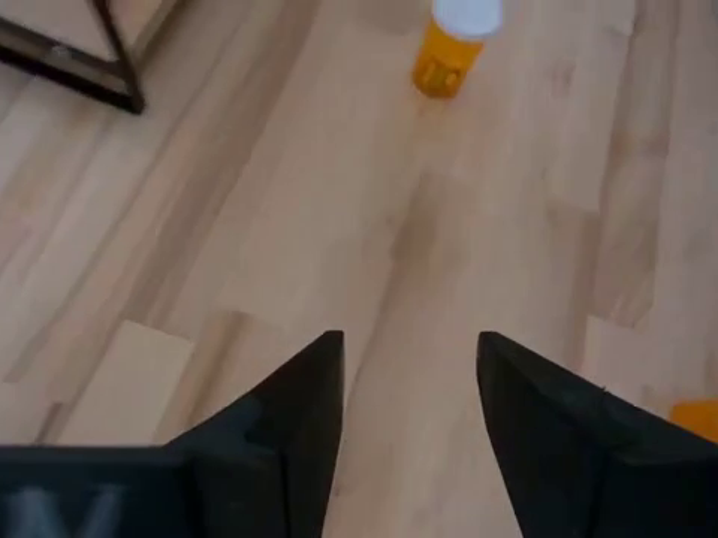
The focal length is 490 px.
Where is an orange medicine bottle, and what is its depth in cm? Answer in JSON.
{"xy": [442, 75], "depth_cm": 34.0}
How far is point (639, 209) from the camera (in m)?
0.367
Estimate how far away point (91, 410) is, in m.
0.254
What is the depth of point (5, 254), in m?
0.268
